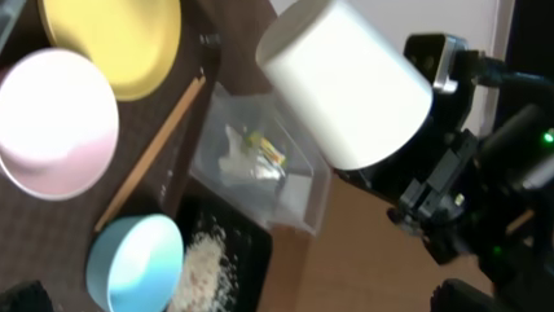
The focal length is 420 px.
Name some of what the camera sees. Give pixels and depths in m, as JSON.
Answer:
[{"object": "cup", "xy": [344, 74], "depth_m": 0.227}]

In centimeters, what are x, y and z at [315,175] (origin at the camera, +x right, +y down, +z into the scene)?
(7.4, 3.9, 85.4)

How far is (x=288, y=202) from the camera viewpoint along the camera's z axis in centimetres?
83.7

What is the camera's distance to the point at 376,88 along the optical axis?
0.235 meters

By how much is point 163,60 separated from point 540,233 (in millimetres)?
394

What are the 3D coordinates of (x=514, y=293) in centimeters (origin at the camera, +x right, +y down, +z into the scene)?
(16.0, 9.3, 30.0)

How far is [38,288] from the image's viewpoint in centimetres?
8.9

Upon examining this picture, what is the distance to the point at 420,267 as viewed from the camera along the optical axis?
3.426ft

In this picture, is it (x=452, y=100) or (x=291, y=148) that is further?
(x=291, y=148)

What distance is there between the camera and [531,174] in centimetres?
31.6

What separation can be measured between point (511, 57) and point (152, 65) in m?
0.667

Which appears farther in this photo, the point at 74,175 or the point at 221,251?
the point at 221,251

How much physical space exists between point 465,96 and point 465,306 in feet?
0.836

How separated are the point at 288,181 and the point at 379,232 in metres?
0.374

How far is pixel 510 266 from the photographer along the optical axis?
0.313m

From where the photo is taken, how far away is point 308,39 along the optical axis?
0.701 feet

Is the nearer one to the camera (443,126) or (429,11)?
(443,126)

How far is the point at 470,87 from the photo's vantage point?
0.307m
